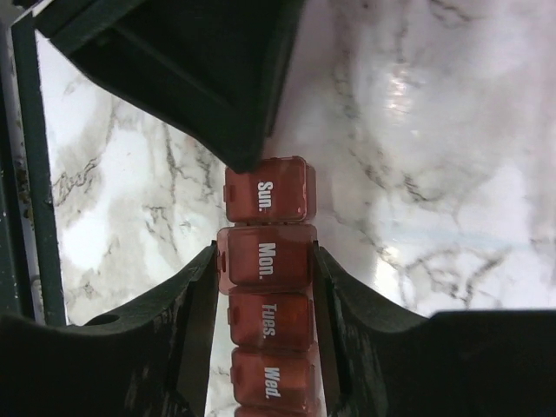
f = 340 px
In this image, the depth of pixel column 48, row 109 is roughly 7.5 inches.
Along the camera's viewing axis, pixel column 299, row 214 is 5.6 inches out.
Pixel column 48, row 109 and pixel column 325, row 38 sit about 6.2 inches from each other.
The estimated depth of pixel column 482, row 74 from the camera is 5.7 inches.
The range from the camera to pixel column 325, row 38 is 6.1 inches.
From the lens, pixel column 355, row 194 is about 6.6 inches away.
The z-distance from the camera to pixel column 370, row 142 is 6.3 inches.
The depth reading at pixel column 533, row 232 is 6.1 inches.
